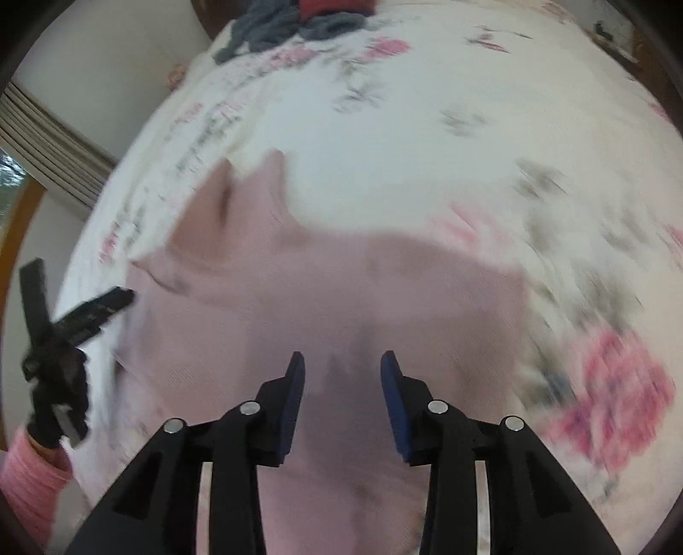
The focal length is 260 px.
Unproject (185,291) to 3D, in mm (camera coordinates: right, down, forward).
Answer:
(-181, 0, 267)

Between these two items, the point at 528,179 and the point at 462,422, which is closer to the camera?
the point at 462,422

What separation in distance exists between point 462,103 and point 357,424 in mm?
328

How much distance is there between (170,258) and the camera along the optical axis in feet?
0.92

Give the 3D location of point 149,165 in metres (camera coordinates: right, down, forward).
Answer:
(-0.494, -0.327, 0.482)

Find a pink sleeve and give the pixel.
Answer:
(30,477)

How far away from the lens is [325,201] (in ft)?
0.79

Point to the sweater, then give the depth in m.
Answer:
(341, 308), 0.193 m

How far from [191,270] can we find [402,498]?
0.985 ft

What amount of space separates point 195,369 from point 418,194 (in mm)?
265

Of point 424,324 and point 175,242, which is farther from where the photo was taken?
point 175,242

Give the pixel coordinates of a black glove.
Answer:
(56, 392)

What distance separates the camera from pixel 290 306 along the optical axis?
0.693 ft

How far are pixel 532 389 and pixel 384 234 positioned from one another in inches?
6.05

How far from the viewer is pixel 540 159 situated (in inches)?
6.24

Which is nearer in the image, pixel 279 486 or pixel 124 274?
pixel 279 486

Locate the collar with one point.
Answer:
[230,213]

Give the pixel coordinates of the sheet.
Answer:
[618,384]

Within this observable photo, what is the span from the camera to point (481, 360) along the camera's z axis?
141mm

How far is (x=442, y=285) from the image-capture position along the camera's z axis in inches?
6.65

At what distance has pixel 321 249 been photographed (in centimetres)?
21.8

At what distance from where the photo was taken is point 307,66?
0.37m
